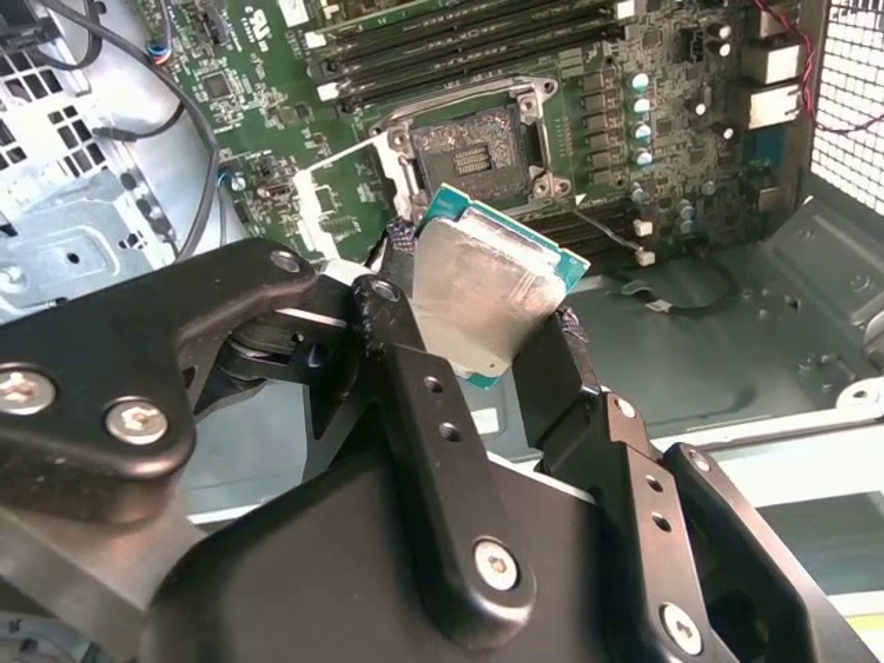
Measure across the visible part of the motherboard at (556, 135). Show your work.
Real size ≈ 30.4 cm
Edges: (217, 135), (782, 135)
Apparent size = 782 − 217 = 565 px
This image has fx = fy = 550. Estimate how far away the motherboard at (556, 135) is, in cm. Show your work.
Distance = focal length × real size ÷ apparent size = 550 × 30.4 ÷ 565 = 29.6 cm
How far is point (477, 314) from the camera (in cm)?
14.9
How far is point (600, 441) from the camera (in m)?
0.108
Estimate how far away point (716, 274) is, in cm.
31.8
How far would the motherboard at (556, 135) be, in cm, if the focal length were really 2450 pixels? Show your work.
Distance = focal length × real size ÷ apparent size = 2450 × 30.4 ÷ 565 = 131.8 cm
